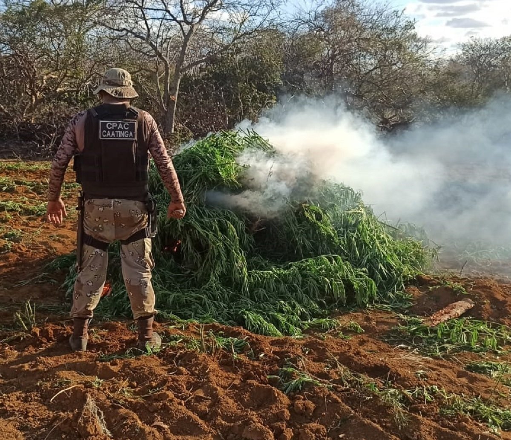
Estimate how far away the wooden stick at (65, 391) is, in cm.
305.9
